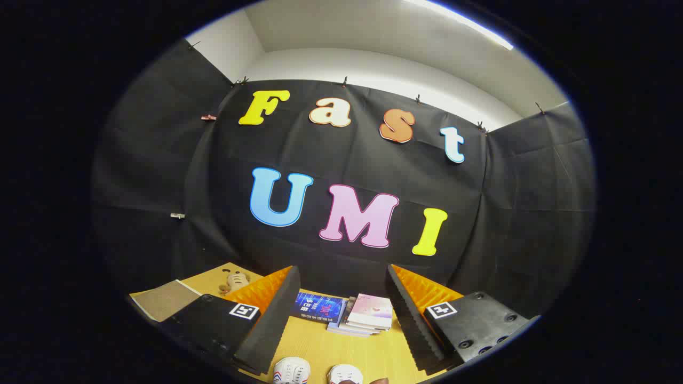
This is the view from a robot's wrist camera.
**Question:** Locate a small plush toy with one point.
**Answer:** (235, 281)

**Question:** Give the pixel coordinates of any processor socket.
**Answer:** I don't see the processor socket anywhere in the frame.

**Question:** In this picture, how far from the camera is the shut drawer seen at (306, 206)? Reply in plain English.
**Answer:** I can't tell, because I don't see any shut drawer.

